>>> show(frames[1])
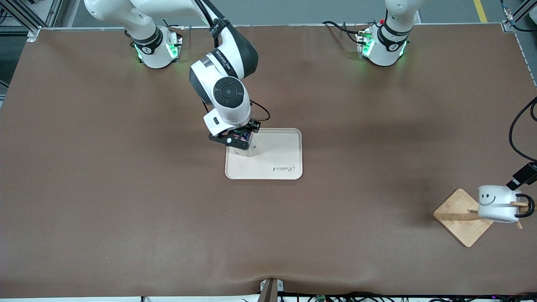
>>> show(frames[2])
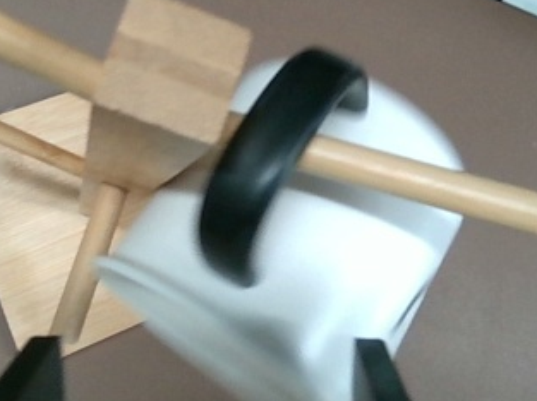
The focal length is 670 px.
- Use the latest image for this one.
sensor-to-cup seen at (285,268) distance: 17.5 cm
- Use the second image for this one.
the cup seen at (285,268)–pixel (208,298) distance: 2.2 cm
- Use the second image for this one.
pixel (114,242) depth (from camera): 25.0 cm
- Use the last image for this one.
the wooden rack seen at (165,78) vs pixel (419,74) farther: pixel (419,74)
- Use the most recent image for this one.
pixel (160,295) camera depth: 18.3 cm
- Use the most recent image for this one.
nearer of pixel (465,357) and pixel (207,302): pixel (207,302)
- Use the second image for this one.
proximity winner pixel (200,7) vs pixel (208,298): pixel (208,298)
